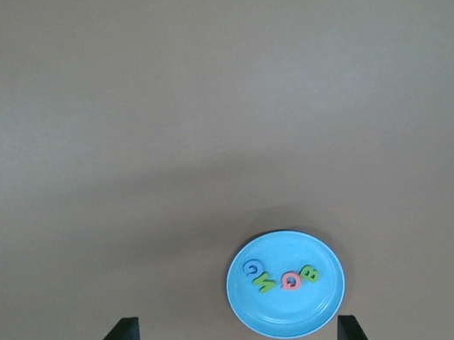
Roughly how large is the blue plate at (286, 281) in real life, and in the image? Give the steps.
Actual size ≈ 19.8 cm
Edges: (227, 284), (344, 284)
Size in pixels = 344 - 227 = 117 px
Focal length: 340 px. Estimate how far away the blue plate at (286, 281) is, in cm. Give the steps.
Depth = focal length · actual size / size in pixels = 340 · 19.8 / 117 = 57.5 cm
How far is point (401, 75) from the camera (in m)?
0.506
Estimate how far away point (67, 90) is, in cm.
51.6
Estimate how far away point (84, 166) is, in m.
0.543
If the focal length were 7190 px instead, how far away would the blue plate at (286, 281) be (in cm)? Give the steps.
Depth = focal length · actual size / size in pixels = 7190 · 19.8 / 117 = 1216.8 cm
